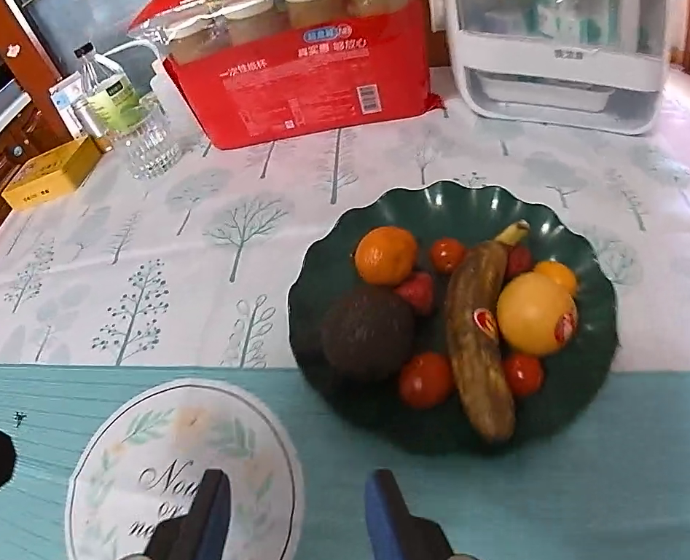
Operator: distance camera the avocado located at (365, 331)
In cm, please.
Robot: 26.8 centimeters
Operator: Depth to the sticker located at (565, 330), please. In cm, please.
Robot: 25.9 centimeters
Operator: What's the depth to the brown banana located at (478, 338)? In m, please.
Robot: 0.265 meters
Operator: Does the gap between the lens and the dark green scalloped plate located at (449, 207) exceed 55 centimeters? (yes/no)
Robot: No
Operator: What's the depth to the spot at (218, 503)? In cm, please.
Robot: 9.6 centimeters
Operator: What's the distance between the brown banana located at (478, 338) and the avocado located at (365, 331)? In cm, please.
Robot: 7.0 centimeters
